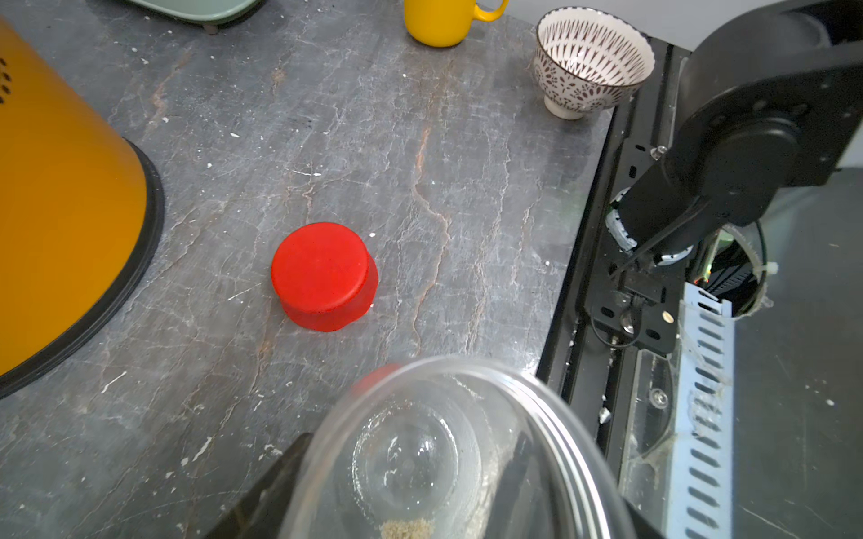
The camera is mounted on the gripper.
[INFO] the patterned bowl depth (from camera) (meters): 0.265
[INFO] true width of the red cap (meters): 0.064
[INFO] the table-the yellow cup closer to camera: table
